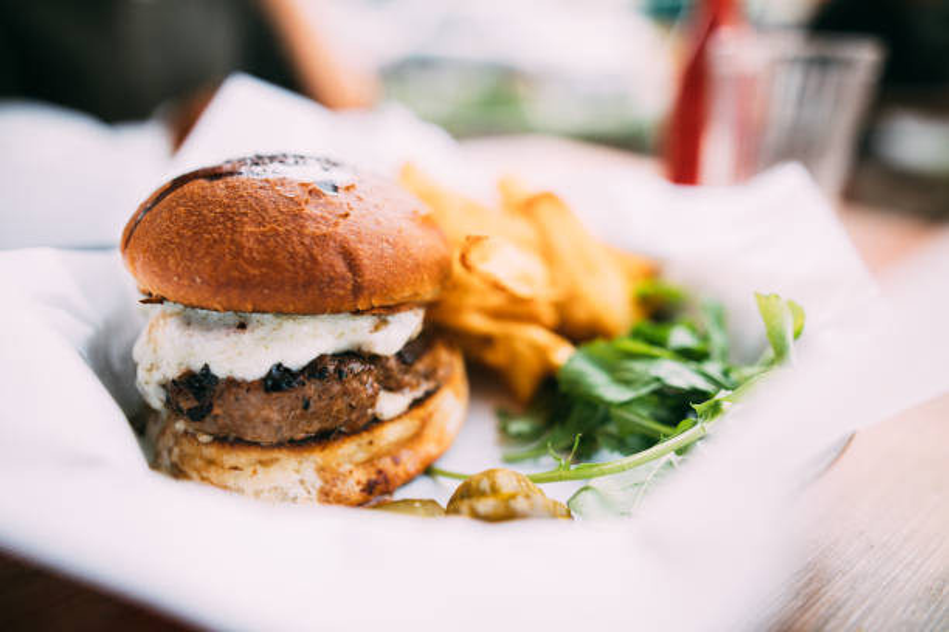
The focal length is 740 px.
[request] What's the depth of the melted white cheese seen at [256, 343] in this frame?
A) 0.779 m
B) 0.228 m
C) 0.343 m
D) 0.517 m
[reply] B
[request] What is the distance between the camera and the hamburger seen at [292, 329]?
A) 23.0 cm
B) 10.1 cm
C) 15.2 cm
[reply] A
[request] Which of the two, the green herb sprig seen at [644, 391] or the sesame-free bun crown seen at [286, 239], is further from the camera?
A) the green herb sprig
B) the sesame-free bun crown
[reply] A
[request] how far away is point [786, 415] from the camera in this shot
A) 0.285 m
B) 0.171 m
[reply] B
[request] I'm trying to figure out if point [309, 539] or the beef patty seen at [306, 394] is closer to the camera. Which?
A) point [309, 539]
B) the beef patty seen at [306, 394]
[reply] A
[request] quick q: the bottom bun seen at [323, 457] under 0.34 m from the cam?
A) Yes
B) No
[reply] A
